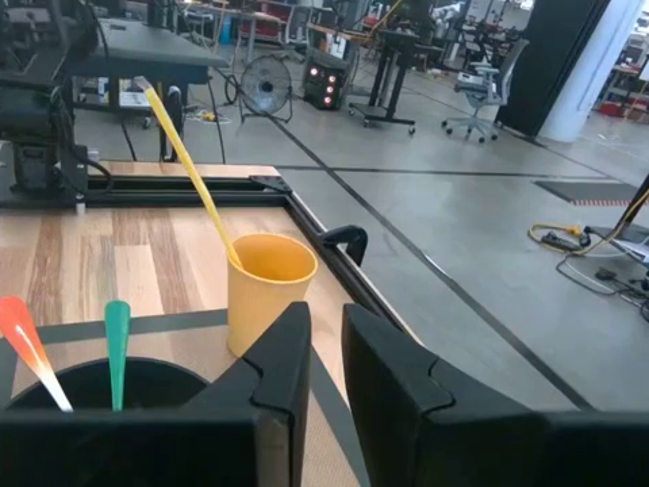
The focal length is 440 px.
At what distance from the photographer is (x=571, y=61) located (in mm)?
5205

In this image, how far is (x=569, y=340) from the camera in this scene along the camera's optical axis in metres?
2.14

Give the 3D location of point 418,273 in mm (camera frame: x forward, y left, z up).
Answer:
(2352, -486, -159)

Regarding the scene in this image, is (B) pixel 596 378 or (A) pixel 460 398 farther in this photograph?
(B) pixel 596 378

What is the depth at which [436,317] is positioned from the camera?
2.06 meters

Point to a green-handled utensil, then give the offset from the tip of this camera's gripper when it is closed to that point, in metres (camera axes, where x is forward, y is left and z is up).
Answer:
(116,344), offset (0.174, 0.141, -0.049)

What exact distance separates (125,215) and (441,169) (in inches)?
147.26

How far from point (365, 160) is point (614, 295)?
79.49 inches

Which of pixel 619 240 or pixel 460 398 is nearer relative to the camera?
pixel 460 398

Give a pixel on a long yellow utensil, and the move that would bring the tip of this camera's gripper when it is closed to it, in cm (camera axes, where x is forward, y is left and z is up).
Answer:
(189, 161), offset (20.0, 9.8, 7.8)

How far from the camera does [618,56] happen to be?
5199 millimetres

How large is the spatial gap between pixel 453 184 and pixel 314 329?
351.0 centimetres

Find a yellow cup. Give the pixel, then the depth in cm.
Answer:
(272, 292), 35.5 cm

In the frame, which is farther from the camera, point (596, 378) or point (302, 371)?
point (596, 378)

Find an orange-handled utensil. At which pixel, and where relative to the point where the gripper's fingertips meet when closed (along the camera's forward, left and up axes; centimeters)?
(22, 337), offset (14.5, 18.8, -3.9)

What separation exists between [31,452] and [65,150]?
63.8cm

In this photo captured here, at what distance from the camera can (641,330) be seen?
2375 millimetres

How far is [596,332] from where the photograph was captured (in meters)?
2.27

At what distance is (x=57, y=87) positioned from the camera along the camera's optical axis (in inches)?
20.22

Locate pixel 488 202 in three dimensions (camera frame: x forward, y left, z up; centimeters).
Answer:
(355.2, -127.4, 32.3)

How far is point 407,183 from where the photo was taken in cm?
355.6
